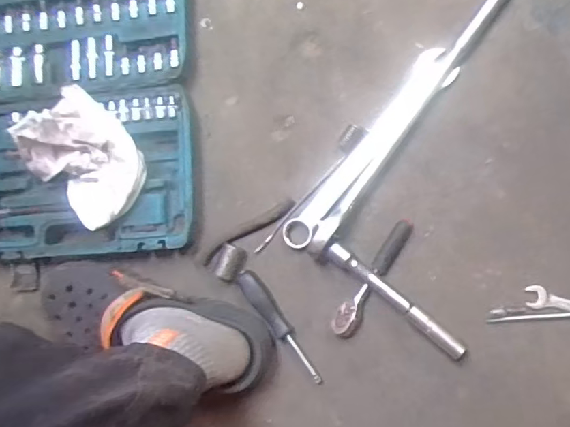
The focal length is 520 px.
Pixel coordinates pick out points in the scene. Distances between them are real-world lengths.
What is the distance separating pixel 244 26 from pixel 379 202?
28.3 cm

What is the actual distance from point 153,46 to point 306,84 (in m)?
0.198

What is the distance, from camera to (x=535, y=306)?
0.544 m

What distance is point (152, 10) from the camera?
0.677m

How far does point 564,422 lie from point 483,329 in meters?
0.132

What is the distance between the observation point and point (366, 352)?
1.942 feet

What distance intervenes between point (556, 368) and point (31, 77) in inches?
29.18

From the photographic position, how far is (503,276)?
561 mm

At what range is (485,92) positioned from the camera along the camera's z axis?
0.576 metres

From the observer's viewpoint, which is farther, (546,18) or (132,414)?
(546,18)

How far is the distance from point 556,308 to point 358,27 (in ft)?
1.318

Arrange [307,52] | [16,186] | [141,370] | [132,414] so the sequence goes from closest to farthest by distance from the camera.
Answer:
1. [132,414]
2. [141,370]
3. [307,52]
4. [16,186]

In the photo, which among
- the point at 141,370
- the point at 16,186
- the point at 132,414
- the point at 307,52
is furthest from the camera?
the point at 16,186

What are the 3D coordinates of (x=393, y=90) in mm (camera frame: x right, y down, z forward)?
(132, -149, 617)

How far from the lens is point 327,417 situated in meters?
0.591

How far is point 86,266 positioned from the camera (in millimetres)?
654

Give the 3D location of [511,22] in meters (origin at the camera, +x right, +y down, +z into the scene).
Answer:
(0.263, -0.223, 0.578)

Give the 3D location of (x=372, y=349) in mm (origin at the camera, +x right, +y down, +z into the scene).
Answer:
(102, 157, 590)

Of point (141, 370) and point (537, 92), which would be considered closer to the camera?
point (141, 370)

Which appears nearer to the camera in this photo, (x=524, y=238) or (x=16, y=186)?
(x=524, y=238)

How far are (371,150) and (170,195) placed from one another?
0.253 m

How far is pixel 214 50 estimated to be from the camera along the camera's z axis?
0.673 meters

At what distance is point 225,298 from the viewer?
62.1 centimetres
